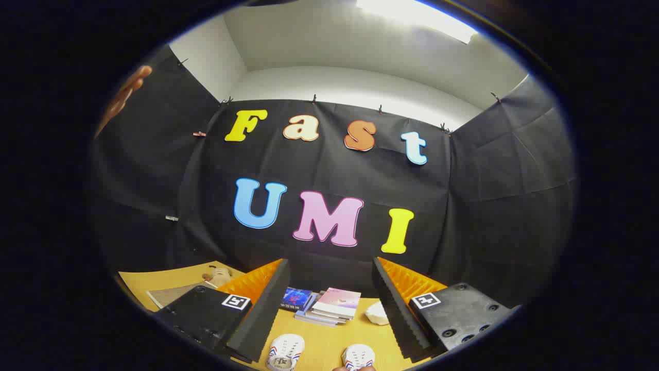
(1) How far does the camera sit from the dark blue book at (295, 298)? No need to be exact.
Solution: The dark blue book at (295, 298) sits about 56 cm away.
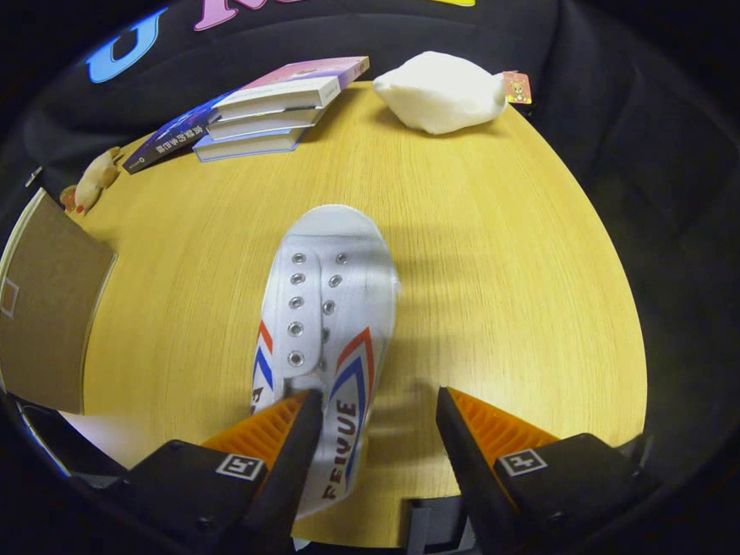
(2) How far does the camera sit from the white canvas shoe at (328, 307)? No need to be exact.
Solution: The white canvas shoe at (328, 307) sits about 16 cm away.
